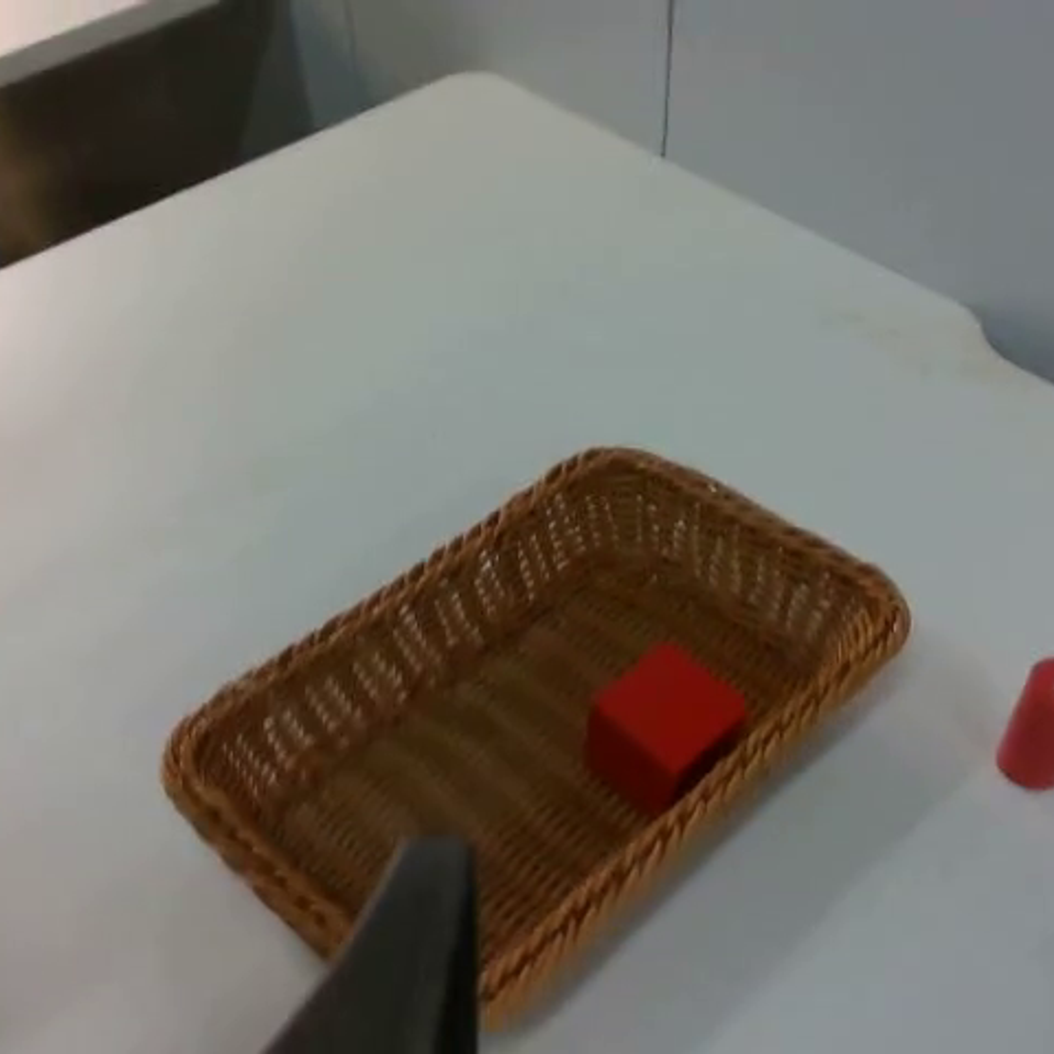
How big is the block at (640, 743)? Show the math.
Physical size ~ 6.6 cm
Endpoints: (603, 781), (710, 674)
Size in the image = sqrt((710 - 603)**2 + (781 - 674)**2) = 151 px
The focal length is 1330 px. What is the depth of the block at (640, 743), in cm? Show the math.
Depth = focal length * physical size / size in the image = 1330 * 6.6 / 151 = 58.1 cm
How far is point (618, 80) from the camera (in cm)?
99.6
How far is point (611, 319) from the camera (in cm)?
85.3
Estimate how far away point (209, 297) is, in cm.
88.6
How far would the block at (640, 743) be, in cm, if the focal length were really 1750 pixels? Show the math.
Depth = focal length * physical size / size in the image = 1750 * 6.6 / 151 = 76.5 cm
